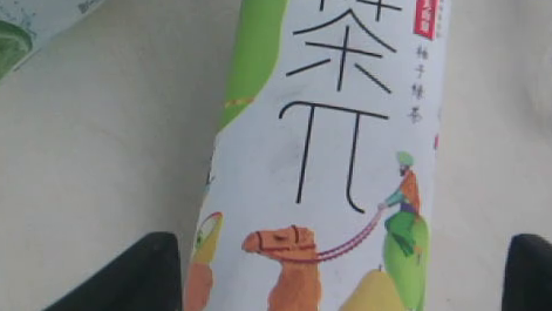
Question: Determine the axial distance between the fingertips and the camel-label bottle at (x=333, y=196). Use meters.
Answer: 0.021 meters

